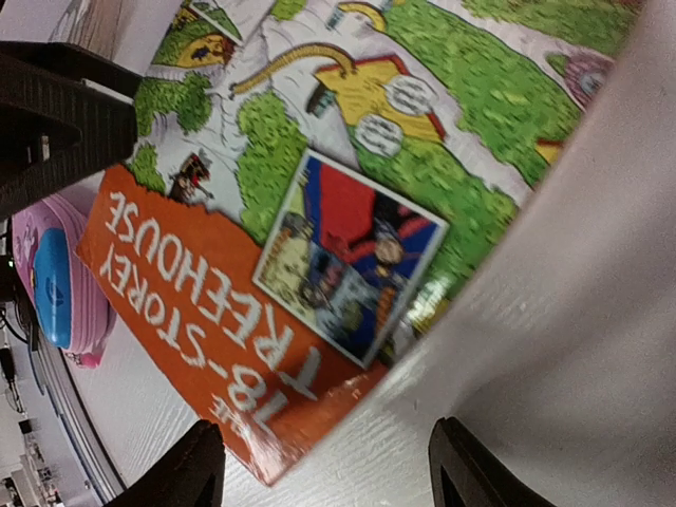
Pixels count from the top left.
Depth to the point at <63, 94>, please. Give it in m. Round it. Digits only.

0.07

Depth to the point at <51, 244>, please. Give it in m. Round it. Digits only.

0.18

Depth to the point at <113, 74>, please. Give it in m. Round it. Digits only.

0.12

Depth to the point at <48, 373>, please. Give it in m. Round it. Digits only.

0.32

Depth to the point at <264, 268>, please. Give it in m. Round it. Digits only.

0.10

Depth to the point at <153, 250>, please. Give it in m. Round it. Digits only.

0.12

